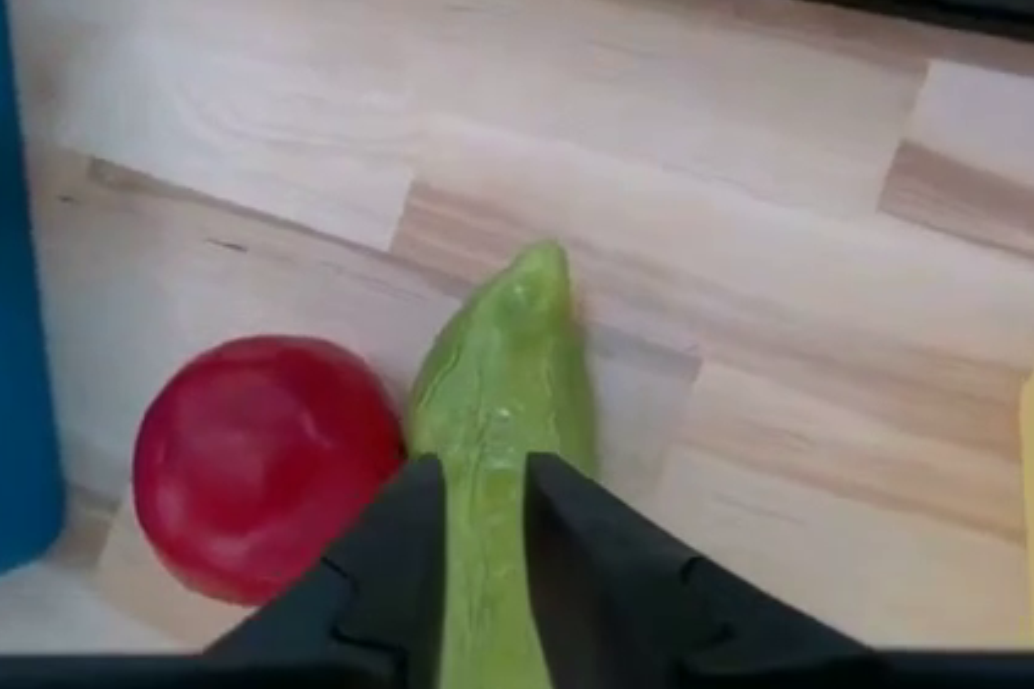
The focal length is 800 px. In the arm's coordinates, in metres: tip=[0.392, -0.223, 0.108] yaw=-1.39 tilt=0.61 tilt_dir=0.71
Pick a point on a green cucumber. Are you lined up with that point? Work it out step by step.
Green cucumber: pixel (504, 397)
Spot straight below the gripper: (579, 484)
Gap right in the image ≈ -0.013 m
Gap up in the image ≈ 0.021 m
Image right, in the arm's axes = (cos(yaw), sin(yaw)) = (cos(-1.39), sin(-1.39)) = (0.180, -0.984)
Image up, in the arm's axes = (-sin(yaw), cos(yaw)) = (0.984, 0.180)
Move = gap right * image right + gap up * image up = -0.013 * (0.180, -0.984) + 0.021 * (0.984, 0.180) = (0.018, 0.017) m
New position = tip + move = (0.392, -0.223) + (0.018, 0.017) = (0.410, -0.206) m
Distance to move = sqrt(0.018^2 + 0.017^2) = 0.025 m
Lined up (within 0.02 m)? 0.025 >= 0.02, so no
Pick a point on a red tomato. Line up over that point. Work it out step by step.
Red tomato: pixel (270, 438)
Spot straight below the gripper: (579, 484)
Gap right in the image ≈ -0.062 m
Gap up in the image ≈ 0.010 m
Image right, in the arm's axes = (cos(yaw), sin(yaw)) = (cos(-1.39), sin(-1.39)) = (0.180, -0.984)
Image up, in the arm's axes = (-sin(yaw), cos(yaw)) = (0.984, 0.180)
Move = gap right * image right + gap up * image up = -0.062 * (0.180, -0.984) + 0.010 * (0.984, 0.180) = (-0.001, 0.063) m
New position = tip + move = (0.392, -0.223) + (-0.001, 0.063) = (0.391, -0.160) m
Distance to move = sqrt((-0.001)^2 + 0.063^2) = 0.063 m
Already lined up (within 0.02 m)? 0.063 >= 0.02, so no
